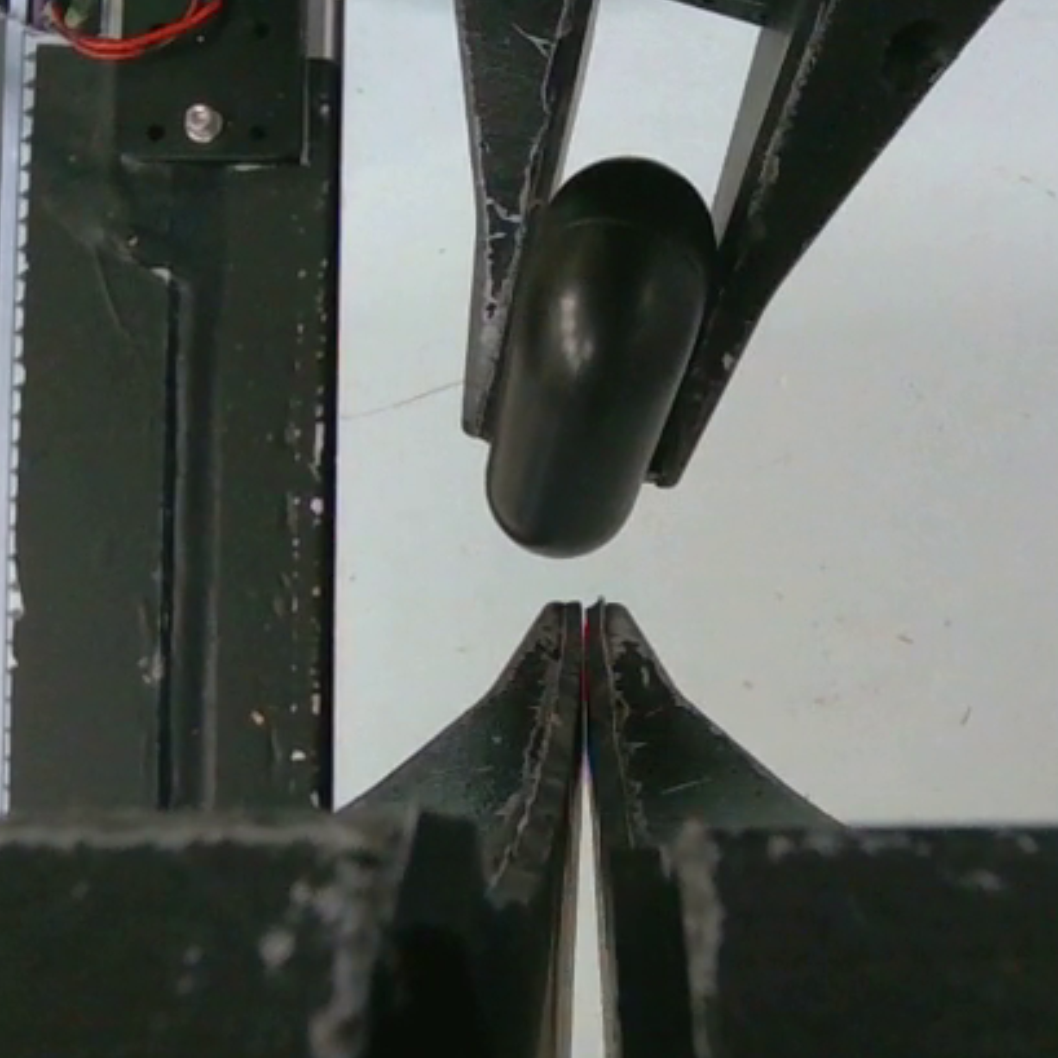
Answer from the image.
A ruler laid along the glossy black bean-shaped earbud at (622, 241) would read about 58 mm.
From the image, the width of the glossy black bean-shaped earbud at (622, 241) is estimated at 24 mm.
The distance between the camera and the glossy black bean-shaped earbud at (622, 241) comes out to 141 mm.
